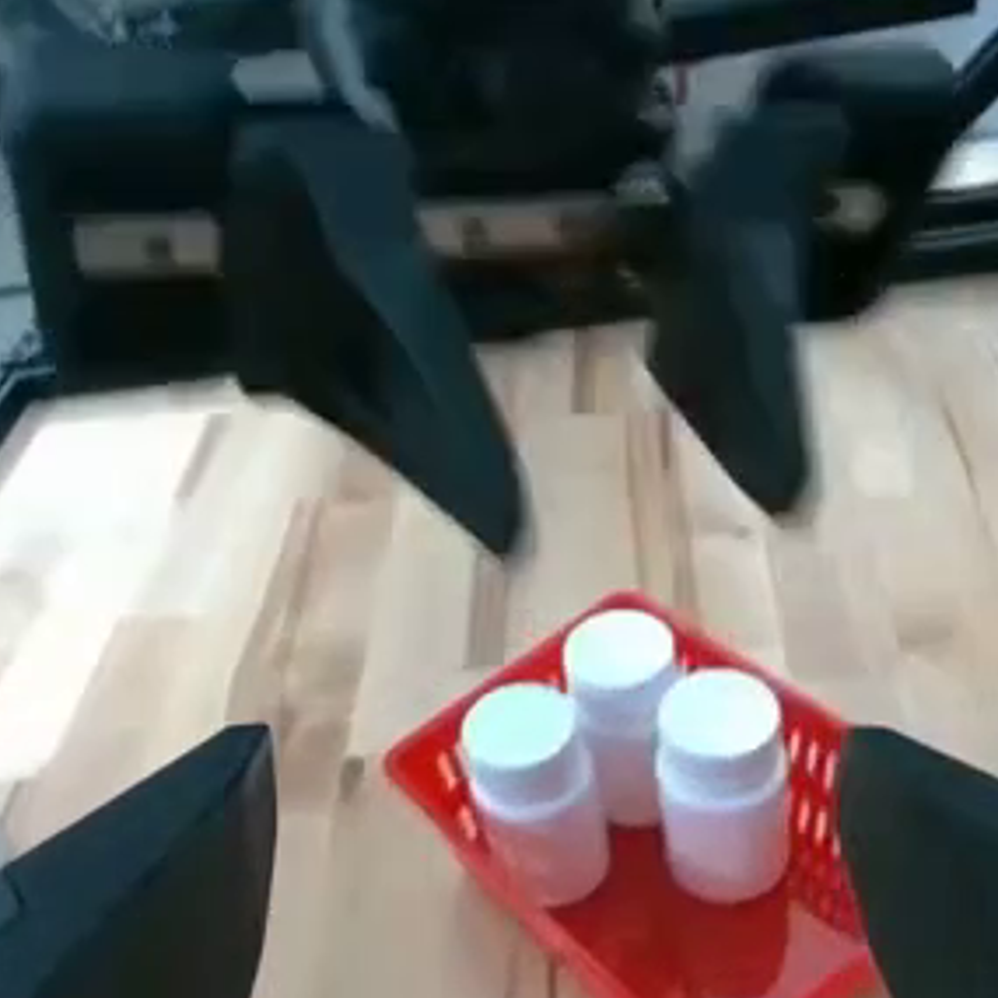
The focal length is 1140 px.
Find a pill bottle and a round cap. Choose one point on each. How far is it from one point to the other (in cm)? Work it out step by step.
Pill bottle: at (625, 670), depth ≈ 37.4 cm
Round cap: at (716, 712), depth ≈ 35.5 cm
Offset across the image ≈ 2.8 cm
Depth offset = 37.4 - 35.5 = 1.9 cm
Distance = sqrt(offset across the image^2 + depth offset^2) = sqrt(2.8^2 + 1.9^2) = 3.4 cm
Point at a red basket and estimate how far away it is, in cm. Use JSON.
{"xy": [723, 982], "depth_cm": 36.3}
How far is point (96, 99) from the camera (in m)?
0.19
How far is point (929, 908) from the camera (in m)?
0.09
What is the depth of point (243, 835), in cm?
9.2
